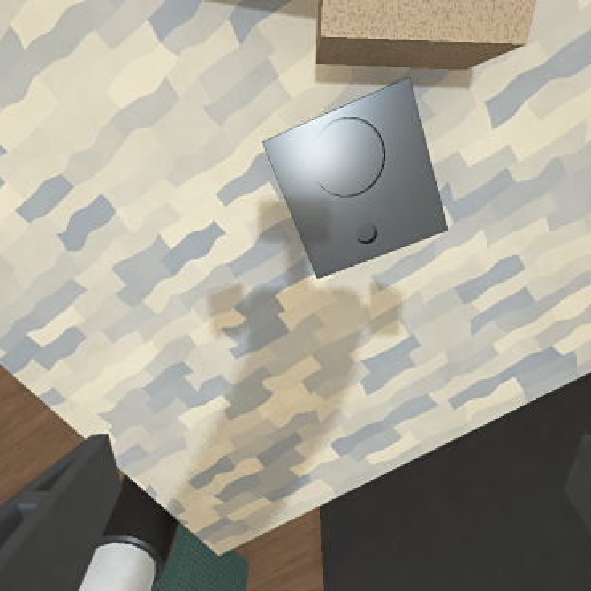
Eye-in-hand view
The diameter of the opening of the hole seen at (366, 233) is 1.5 centimetres.
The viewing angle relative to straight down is 21°.
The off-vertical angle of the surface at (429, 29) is 90°.
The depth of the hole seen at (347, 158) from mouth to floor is 0.7 centimetres.
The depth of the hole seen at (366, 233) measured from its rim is 0.9 centimetres.
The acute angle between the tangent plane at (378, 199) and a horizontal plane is 0°.
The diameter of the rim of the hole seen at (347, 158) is 5.1 centimetres.
